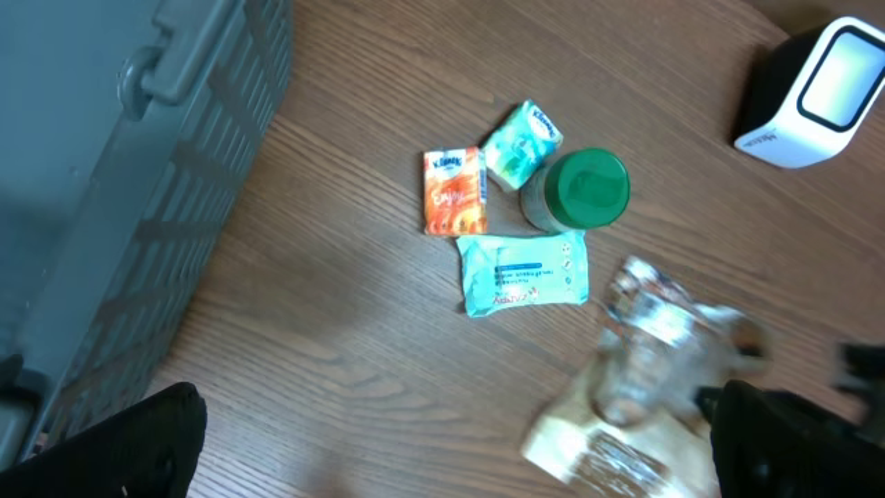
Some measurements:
Along the approach vector, what's the offset from the TCP to the green-lidded container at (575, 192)?
Answer: 25 cm
Gripper needs to go left or right to reach the packet at (523, 271)?
Answer: right
Is the arm lined up on the green-lidded container, give or take 5 cm?
Answer: nope
